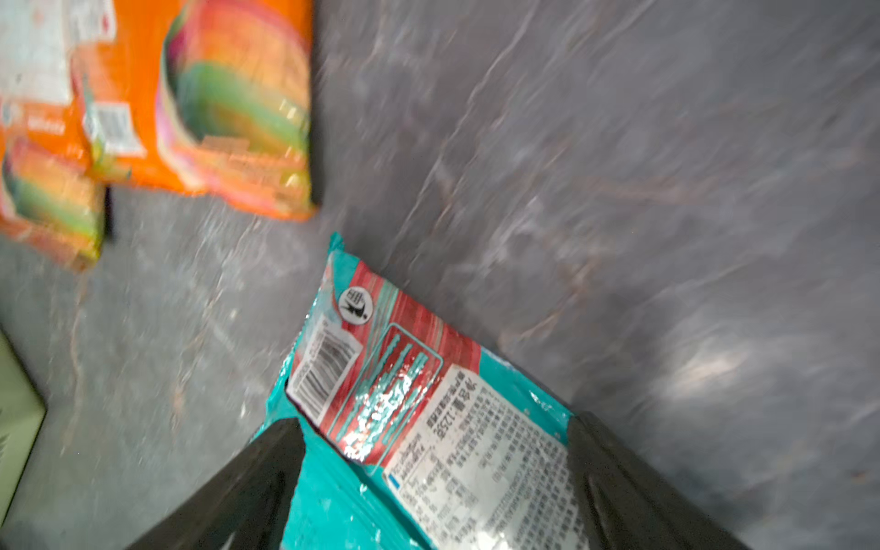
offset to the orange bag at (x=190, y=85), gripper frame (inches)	left 4 / up 4 / forward 3
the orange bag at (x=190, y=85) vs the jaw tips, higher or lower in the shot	higher
